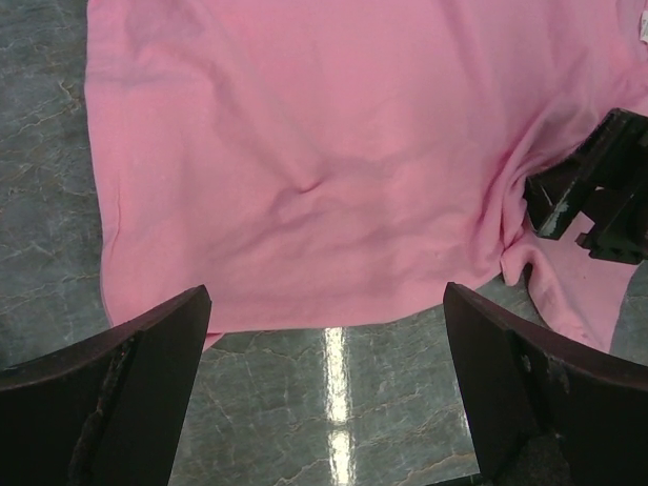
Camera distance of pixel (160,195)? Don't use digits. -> two hundred ninety millimetres
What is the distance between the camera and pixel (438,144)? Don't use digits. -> three hundred fifty-three millimetres
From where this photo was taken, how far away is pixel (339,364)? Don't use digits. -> three hundred twenty millimetres
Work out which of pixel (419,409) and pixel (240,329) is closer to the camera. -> pixel (240,329)
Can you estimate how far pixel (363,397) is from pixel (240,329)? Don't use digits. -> one hundred thirteen millimetres
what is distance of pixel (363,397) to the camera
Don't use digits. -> three hundred twenty-four millimetres
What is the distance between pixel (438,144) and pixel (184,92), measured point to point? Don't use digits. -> two hundred eight millimetres
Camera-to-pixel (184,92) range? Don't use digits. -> two hundred eighty-six millimetres
